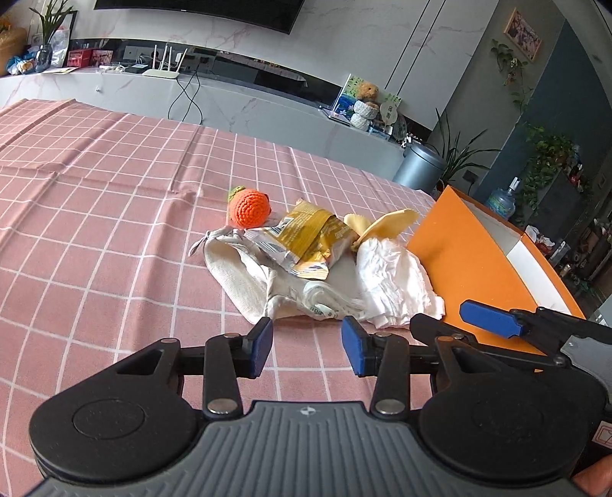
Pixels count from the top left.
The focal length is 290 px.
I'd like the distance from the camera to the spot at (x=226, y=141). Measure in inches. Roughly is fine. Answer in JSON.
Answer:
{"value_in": 18}
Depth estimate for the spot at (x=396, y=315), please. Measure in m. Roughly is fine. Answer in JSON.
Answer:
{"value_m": 0.26}
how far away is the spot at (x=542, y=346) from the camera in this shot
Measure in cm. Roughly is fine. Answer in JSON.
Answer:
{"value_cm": 14}
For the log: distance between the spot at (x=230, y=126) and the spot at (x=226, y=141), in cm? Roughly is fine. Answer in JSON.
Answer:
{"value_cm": 104}
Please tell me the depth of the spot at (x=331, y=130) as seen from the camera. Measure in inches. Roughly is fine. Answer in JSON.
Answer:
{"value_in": 57}
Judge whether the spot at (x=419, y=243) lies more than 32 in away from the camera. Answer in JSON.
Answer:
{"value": false}
